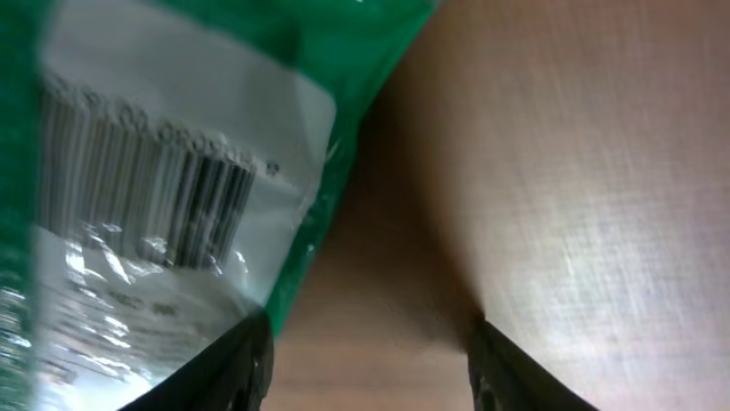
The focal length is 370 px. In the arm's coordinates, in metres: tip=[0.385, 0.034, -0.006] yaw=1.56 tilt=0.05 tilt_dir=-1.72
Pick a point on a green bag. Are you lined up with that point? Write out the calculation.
Green bag: pixel (184, 103)
Going straight down, the gripper lands at: (362, 328)
Error right in the image ≈ -0.032 m
Error up in the image ≈ 0.060 m
Image right, in the arm's axes = (cos(yaw), sin(yaw)) = (cos(1.56), sin(1.56)) = (0.011, 1.000)
Image up, in the arm's axes = (-sin(yaw), cos(yaw)) = (-1.000, 0.011)
Move = error right · image right + error up · image up = -0.032 · (0.011, 1.000) + 0.060 · (-1.000, 0.011) = (-0.060, -0.031) m
Target = tip + move = (0.385, 0.034) + (-0.060, -0.031) = (0.325, 0.003) m
Distance to move = √((-0.060)² + (-0.031)²) = 0.068 m
Lined up (within 0.02 m)? 0.068 ≥ 0.02, so no
